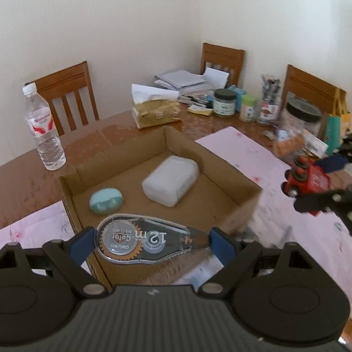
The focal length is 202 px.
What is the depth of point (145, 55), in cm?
118.2
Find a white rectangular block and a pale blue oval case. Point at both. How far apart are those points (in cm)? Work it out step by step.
White rectangular block: pixel (170, 180), depth ≈ 31.9 cm
Pale blue oval case: pixel (106, 201), depth ≈ 32.9 cm
Offset across the image ≈ 11.1 cm
Depth offset = 32.9 - 31.9 = 1.0 cm
Total distance = sqrt(offset across the image^2 + depth offset^2) = sqrt(11.1^2 + 1.0^2) = 11.1 cm
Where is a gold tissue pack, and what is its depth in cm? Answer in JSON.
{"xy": [155, 112], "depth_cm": 53.6}
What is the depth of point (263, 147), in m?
0.453
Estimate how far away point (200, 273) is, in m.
0.261
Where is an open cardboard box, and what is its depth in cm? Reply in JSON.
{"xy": [231, 173], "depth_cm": 30.5}
